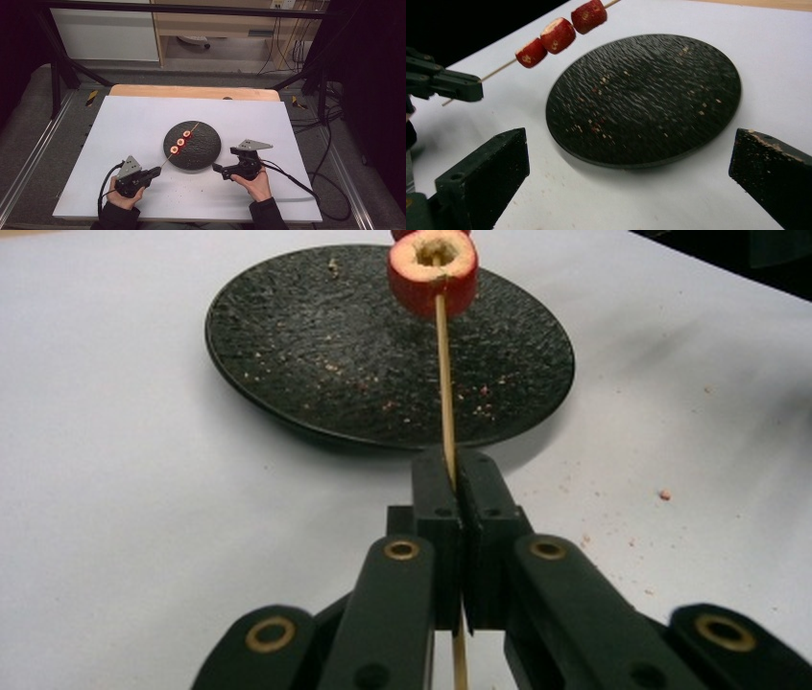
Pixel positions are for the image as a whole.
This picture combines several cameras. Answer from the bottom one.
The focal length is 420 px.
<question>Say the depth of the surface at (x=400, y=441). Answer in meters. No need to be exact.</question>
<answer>About 0.18m.</answer>
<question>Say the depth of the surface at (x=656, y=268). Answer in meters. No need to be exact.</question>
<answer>About 0.41m.</answer>
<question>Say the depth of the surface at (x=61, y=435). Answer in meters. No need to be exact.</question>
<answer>About 0.18m.</answer>
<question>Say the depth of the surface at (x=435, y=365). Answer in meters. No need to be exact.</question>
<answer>About 0.24m.</answer>
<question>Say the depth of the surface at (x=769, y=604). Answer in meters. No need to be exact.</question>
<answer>About 0.17m.</answer>
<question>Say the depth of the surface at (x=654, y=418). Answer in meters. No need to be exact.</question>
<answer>About 0.25m.</answer>
